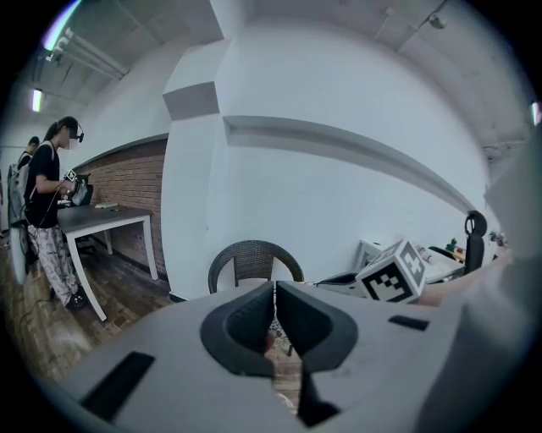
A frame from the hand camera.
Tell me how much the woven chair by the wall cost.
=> Can't tell from the photo.
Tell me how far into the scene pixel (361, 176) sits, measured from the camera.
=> 84.5 centimetres
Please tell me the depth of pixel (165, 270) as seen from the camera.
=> 104.8 centimetres
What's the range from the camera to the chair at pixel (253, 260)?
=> 84.2 centimetres
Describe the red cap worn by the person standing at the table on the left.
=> The cap that person is wearing is black, not red.
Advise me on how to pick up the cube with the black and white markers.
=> Grip it by two opposite sides and lift it gently, taking care not to scratch the printed patterns.
